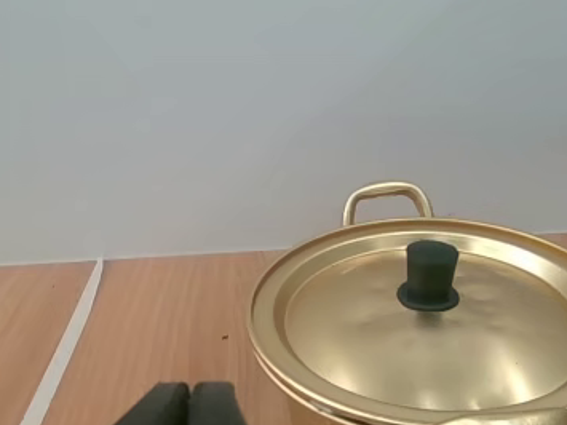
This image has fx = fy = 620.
What's the distance between the black knob at (430, 278) and the spot at pixel (106, 82)?
a. 52.7 cm
b. 28.8 cm
c. 15.8 cm
d. 8.6 cm
Answer: b
What is the depth value of the black knob at (430, 278)?
a. 27.6 cm
b. 52.9 cm
c. 14.3 cm
d. 101.6 cm
Answer: a
The spot at pixel (409, 269) to the spot at pixel (550, 155), how far?
a. 25.6 cm
b. 14.4 cm
c. 4.5 cm
d. 8.1 cm
Answer: a
Say how far the spot at pixel (489, 363) is from the spot at pixel (59, 389).
a. 54.6 cm
b. 36.9 cm
c. 16.8 cm
d. 24.9 cm
Answer: d
distance camera the spot at pixel (246, 122)
a. 16.5 cm
b. 78.7 cm
c. 46.7 cm
d. 27.7 cm
Answer: c
The spot at pixel (59, 389) and the spot at pixel (489, 363): which one is nearer to the camera?
a. the spot at pixel (489, 363)
b. the spot at pixel (59, 389)
Answer: a
At what distance from the camera does the spot at pixel (550, 155) appear?
a. 189.1 cm
b. 24.3 cm
c. 95.5 cm
d. 48.2 cm
Answer: d
